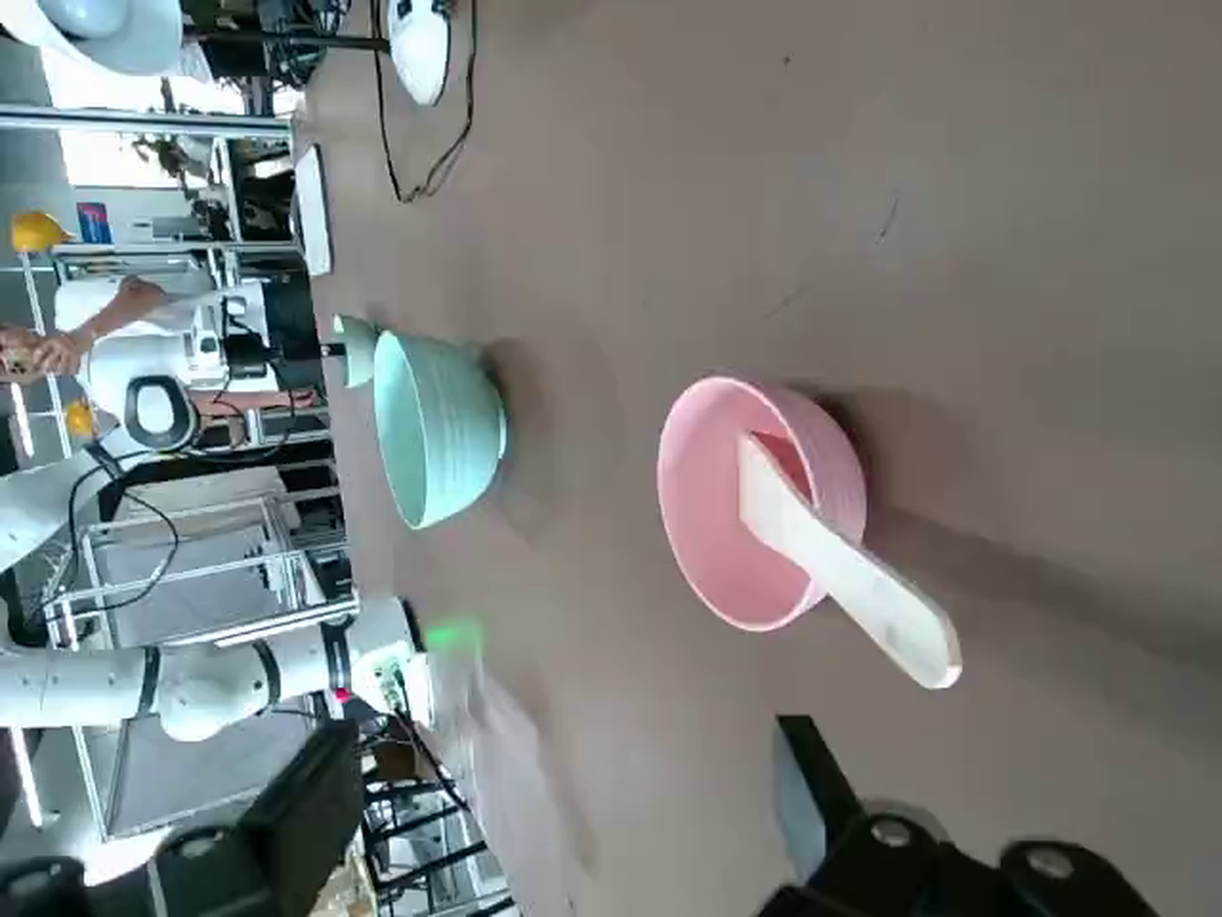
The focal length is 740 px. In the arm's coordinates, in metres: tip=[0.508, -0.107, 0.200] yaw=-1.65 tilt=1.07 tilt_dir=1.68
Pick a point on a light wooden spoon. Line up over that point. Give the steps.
Light wooden spoon: pixel (902, 619)
Where the gripper would land: (1115, 536)
Offset right in the picture ≈ -0.012 m
Offset up in the picture ≈ -0.013 m
Picture right, in the arm's axes = (cos(yaw), sin(yaw)) = (cos(-1.65), sin(-1.65)) = (-0.079, -0.997)
Picture up, in the arm's axes = (-sin(yaw), cos(yaw)) = (0.997, -0.079)
Move = offset right × picture right + offset up × picture up = -0.012 × (-0.079, -0.997) + (-0.013) × (0.997, -0.079) = (-0.012, 0.013) m
New position = tip + move = (0.508, -0.107) + (-0.012, 0.013) = (0.496, -0.094) m
Distance to move = √((-0.012)² + 0.013²) = 0.018 m
Lined up to begin with (within 0.02 m)? 0.018 < 0.02, so yes
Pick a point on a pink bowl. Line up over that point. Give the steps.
Pink bowl: pixel (745, 581)
Where the gripper would land: (1115, 536)
Offset right in the picture ≈ -0.147 m
Offset up in the picture ≈ -0.068 m
Picture right, in the arm's axes = (cos(yaw), sin(yaw)) = (cos(-1.65), sin(-1.65)) = (-0.079, -0.997)
Picture up, in the arm's axes = (-sin(yaw), cos(yaw)) = (0.997, -0.079)
Move = offset right × picture right + offset up × picture up = -0.147 × (-0.079, -0.997) + (-0.068) × (0.997, -0.079) = (-0.056, 0.152) m
New position = tip + move = (0.508, -0.107) + (-0.056, 0.152) = (0.452, 0.045) m
Distance to move = √((-0.056)² + 0.152²) = 0.162 m
Lined up to begin with (within 0.02 m)? 0.162 ≥ 0.02, so no
